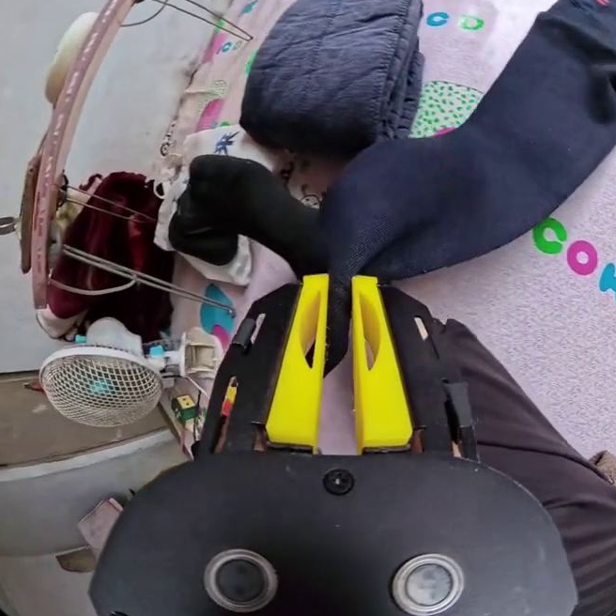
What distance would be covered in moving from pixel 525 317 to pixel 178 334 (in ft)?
3.384

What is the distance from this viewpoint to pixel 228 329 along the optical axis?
72.9cm

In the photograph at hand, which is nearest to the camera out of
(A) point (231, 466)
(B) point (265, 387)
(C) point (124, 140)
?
(A) point (231, 466)

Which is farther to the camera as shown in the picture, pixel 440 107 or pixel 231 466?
pixel 440 107

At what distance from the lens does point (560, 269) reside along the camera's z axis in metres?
0.234

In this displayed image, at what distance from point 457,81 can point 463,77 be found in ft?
0.040

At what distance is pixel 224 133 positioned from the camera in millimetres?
462

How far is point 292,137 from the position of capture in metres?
0.377

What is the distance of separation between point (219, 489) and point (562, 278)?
392 mm

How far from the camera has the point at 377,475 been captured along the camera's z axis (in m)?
0.050

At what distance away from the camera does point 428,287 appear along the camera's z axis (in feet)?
1.178

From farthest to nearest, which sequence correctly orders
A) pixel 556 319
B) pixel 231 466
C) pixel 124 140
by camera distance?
pixel 124 140, pixel 556 319, pixel 231 466

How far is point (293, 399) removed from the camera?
74mm

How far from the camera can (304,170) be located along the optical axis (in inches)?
18.65

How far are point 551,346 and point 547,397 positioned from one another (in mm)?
72

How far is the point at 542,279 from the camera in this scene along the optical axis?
0.252 metres

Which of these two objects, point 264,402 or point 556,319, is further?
point 556,319

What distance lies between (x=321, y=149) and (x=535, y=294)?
38.4 cm

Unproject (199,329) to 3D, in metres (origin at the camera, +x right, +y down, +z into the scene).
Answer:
(-0.346, 0.071, 0.810)

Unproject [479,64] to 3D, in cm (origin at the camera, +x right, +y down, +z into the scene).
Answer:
(25.7, -36.9, 23.4)

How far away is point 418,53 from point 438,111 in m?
0.114

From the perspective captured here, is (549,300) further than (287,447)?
Yes

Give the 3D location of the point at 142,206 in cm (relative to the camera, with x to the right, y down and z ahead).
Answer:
(-57.1, -32.7, 75.9)
